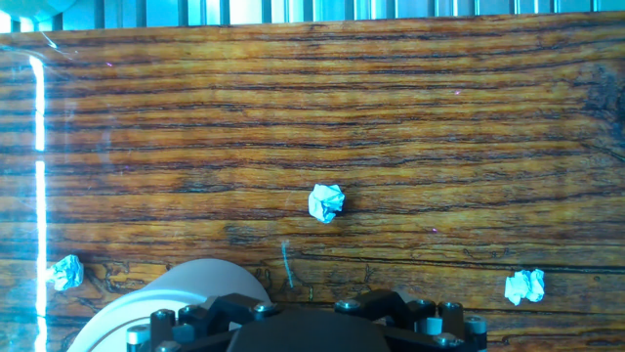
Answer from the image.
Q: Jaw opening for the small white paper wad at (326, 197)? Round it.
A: 0.03 meters
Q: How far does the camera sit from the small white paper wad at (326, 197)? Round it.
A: 0.40 meters
